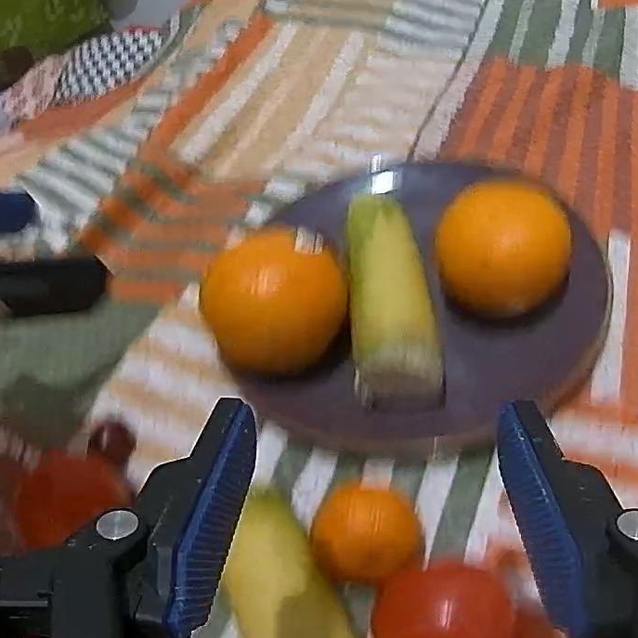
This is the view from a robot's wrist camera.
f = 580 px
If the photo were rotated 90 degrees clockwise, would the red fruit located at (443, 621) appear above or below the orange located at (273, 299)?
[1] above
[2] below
2
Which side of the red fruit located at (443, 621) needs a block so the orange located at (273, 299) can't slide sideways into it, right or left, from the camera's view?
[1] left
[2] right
1
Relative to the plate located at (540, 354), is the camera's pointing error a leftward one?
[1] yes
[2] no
1
